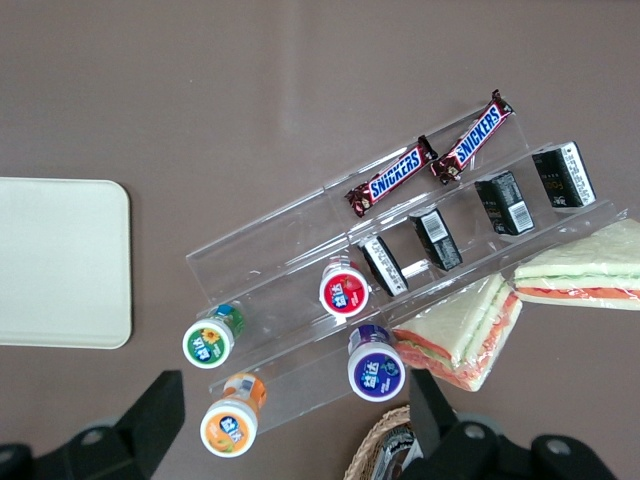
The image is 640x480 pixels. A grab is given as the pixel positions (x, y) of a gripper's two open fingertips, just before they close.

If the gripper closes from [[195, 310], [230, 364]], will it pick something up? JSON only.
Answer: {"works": true}

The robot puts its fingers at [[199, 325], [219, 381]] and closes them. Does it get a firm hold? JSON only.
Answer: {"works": false, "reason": "finger_hits_object"}

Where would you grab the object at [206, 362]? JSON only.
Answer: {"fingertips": [[191, 315], [237, 358]]}

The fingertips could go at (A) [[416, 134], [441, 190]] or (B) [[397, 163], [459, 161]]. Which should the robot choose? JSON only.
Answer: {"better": "A", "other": "too_narrow"}

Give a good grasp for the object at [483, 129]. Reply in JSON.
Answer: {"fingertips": [[412, 136], [444, 189]]}

